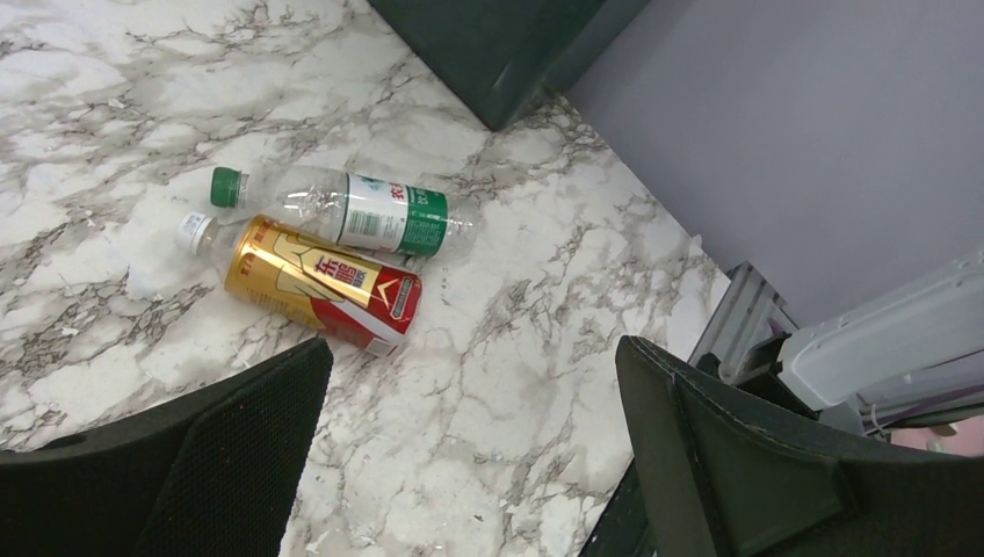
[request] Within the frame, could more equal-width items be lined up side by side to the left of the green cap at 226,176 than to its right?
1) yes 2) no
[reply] 2) no
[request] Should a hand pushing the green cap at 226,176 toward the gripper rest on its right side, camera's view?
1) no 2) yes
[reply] 1) no
